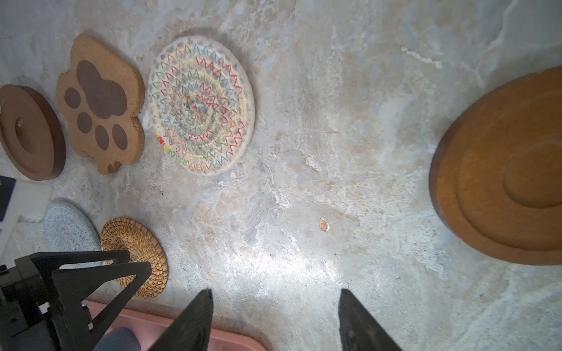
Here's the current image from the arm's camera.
Which is closer, the paw-print coaster at [102, 103] or the cream woven coaster at [202, 106], to the gripper fingertips?
cream woven coaster
need to line the fingers up with the grey-blue woven coaster at [69, 226], which way, left or right?
left
The grey-blue woven coaster at [69, 226]: how far in front of the fingers, along the direction the hand points in inches? Leave out the unit.
6.4
